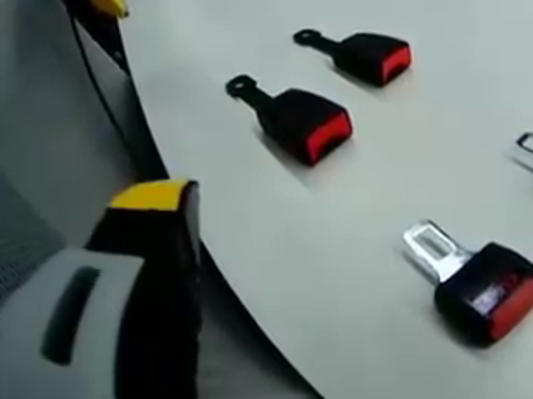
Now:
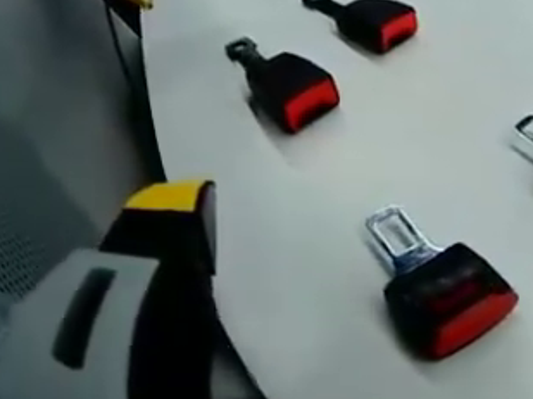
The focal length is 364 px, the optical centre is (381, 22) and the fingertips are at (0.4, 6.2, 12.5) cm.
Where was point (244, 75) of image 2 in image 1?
[253, 113]
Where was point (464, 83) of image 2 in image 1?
[461, 109]
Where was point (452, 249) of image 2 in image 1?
[487, 248]
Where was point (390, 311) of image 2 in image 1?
[438, 308]
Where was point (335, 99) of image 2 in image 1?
[348, 131]
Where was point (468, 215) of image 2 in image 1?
[486, 219]
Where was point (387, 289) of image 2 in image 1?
[433, 289]
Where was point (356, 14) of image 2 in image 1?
[351, 50]
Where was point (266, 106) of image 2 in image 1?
[282, 141]
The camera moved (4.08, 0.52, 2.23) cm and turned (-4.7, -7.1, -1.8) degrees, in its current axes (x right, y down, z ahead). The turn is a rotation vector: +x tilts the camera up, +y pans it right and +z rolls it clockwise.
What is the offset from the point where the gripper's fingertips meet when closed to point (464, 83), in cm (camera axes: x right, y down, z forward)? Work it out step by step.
Same point in image 1: (461, 109)
Lens distortion: small
With the camera's turn undone = (461, 109) rotated by (4.7, 7.1, 1.8) degrees = (506, 84)
Parallax in x = 506 − 464 = 42 px
Pixels from centre = 506 − 381 = 125 px
Depth = (focal length × move right − pixels from centre × move ahead) / parallax = (364 × 4.08 − 125 × 2.23) / 42 = (1485.12 − 278.75) / 42 = 1206.37 / 42 = 28.7 cm
Right of the camera ≈ 6.8 cm
Down from the camera ≈ 5.0 cm
From the fingertips = (right, down, depth) − fingertips = (6.8, 5.0, 28.7) − (0.4, 6.2, 12.5) = (6.4, -1.2, 16.2) cm
Between the fingers? no
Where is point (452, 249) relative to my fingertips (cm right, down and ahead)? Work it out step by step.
Same point in image 1: (487, 248)
Lens distortion: too large to triangulate
Depth ≈ 14.6 cm
Right of the camera ≈ 3.4 cm
Down from the camera ≈ 10.8 cm
From the fingertips = (right, down, depth) − fingertips = (3.4, 10.8, 14.6) − (0.4, 6.2, 12.5) = (3.0, 4.6, 2.1) cm
Between the fingers? no
